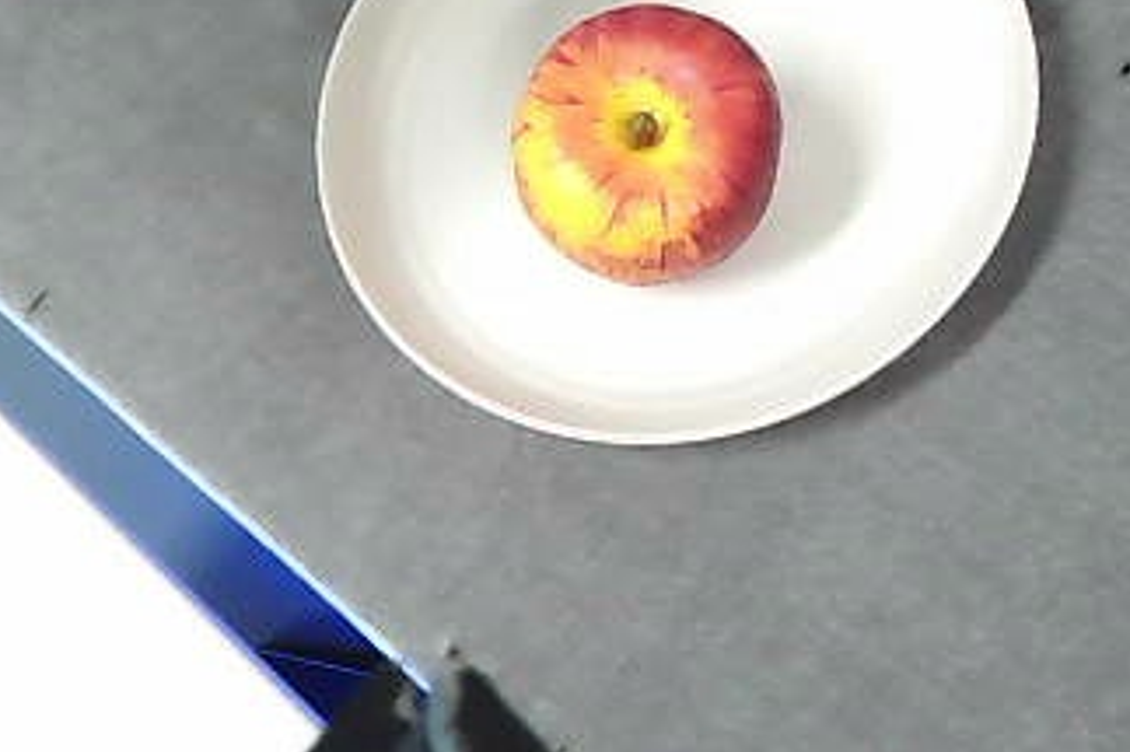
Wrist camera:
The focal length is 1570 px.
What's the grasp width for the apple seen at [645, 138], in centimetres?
About 6.7 centimetres, judging by the image.

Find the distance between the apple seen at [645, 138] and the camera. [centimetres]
The depth is 40.1 centimetres.

